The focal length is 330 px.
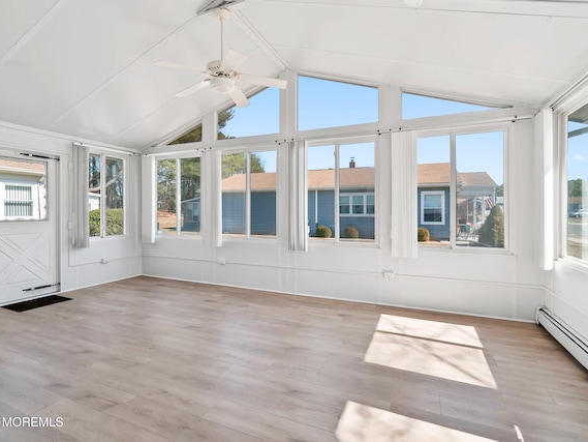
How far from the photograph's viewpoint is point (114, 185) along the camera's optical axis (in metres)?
6.09

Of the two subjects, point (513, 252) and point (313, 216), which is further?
point (313, 216)

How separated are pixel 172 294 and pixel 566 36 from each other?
5359mm

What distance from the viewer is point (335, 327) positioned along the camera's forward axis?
3717mm

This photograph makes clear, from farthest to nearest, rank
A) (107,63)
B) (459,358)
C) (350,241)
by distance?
(350,241)
(107,63)
(459,358)

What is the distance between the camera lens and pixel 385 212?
4.57 metres

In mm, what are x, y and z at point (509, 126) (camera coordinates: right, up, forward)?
(2615, 1138, 4012)

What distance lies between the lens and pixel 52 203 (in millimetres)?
5128

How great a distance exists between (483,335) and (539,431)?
5.08ft

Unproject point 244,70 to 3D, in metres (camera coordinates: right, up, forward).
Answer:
(-0.72, 2.19, 4.81)

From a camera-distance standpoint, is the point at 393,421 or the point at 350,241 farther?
the point at 350,241

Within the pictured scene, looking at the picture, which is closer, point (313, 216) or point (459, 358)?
point (459, 358)

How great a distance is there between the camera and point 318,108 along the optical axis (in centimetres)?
501

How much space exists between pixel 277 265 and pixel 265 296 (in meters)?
0.54

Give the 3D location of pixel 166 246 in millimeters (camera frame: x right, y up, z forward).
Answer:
(-2428, -494, 6286)

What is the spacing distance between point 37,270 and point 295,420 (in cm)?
485

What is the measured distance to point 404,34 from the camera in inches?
126

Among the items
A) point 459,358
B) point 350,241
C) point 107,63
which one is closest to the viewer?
point 459,358

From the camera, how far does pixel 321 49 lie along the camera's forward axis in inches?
161

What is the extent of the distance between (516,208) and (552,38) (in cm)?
201

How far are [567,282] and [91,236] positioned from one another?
668 cm

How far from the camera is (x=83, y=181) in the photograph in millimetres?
5357

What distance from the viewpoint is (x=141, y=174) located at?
6.44 metres
